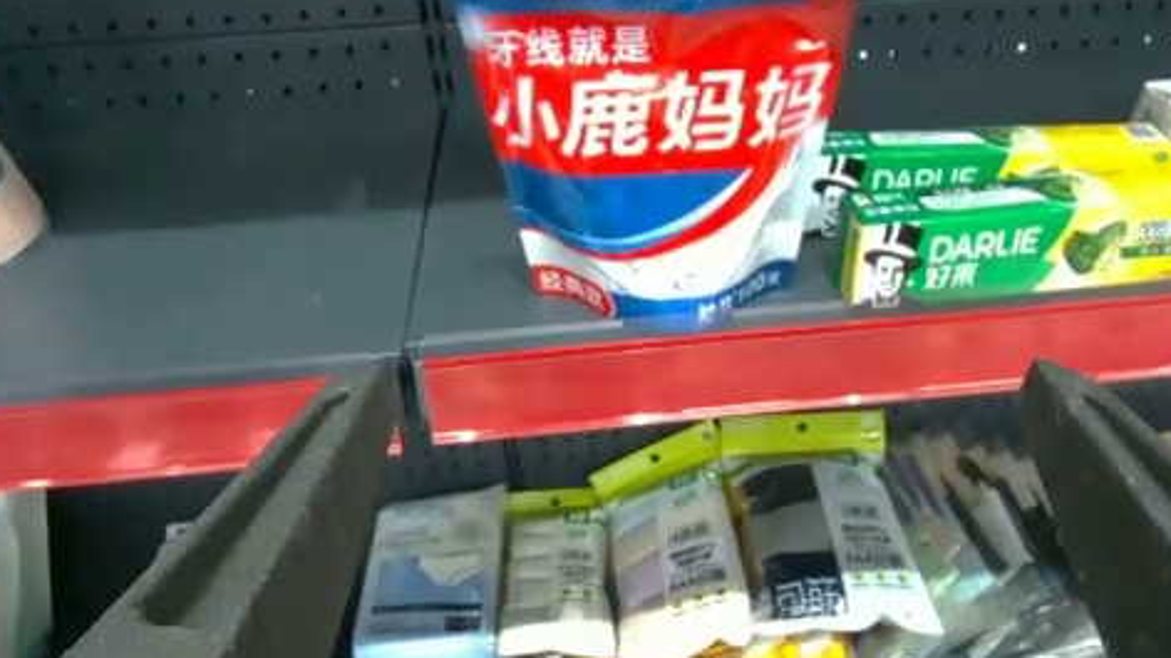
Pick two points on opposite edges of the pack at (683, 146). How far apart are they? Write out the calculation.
Physical size ≈ 13.9 cm
Opposite edges: (494, 146), (819, 146)
Apparent size = 819 − 494 = 325 px
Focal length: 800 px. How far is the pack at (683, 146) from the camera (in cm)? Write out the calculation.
Distance = focal length × physical size ÷ apparent size = 800 × 13.9 ÷ 325 = 34.2 cm
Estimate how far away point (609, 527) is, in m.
0.848
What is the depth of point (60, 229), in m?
0.462
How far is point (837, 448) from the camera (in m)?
0.853
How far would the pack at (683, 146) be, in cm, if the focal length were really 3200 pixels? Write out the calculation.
Distance = focal length × physical size ÷ apparent size = 3200 × 13.9 ÷ 325 = 136.9 cm
